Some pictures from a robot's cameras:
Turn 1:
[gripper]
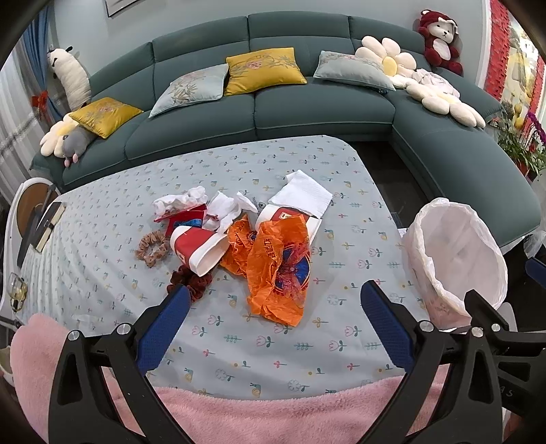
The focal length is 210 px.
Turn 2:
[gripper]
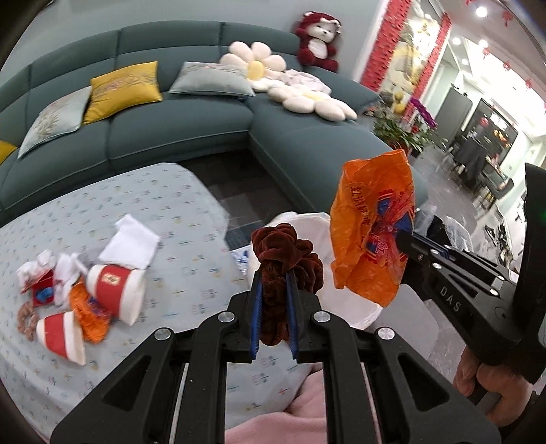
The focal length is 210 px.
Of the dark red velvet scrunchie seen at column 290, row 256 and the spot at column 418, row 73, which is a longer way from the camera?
The spot at column 418, row 73
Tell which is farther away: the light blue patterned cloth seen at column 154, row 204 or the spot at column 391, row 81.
The spot at column 391, row 81
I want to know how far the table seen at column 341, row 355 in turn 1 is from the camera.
0.228 metres
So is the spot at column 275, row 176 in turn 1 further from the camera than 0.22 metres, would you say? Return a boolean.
True
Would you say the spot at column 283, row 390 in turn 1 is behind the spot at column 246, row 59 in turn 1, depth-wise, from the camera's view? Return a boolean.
False
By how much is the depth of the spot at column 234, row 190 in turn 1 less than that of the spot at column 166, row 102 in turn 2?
0.353 metres
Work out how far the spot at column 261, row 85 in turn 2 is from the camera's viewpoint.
1.142 metres
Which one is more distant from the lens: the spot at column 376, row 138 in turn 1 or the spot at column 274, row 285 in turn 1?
The spot at column 376, row 138 in turn 1
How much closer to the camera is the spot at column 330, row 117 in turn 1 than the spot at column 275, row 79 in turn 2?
0.402 metres
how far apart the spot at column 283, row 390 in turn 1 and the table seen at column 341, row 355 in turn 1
0.089 metres
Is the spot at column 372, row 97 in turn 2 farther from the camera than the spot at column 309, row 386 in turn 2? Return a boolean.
True
